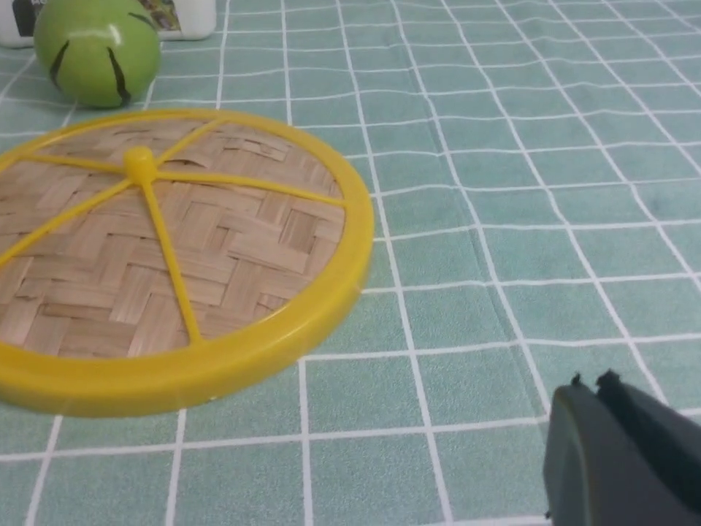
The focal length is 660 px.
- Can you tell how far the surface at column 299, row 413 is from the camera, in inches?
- Roughly 10.2 inches
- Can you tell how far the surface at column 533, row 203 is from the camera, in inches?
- Roughly 14.2 inches
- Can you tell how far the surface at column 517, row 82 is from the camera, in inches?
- Roughly 18.3 inches
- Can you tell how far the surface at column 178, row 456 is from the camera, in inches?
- Roughly 9.6 inches
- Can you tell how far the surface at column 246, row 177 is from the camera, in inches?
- Roughly 12.7 inches
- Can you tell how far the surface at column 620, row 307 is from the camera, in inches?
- Roughly 11.9 inches
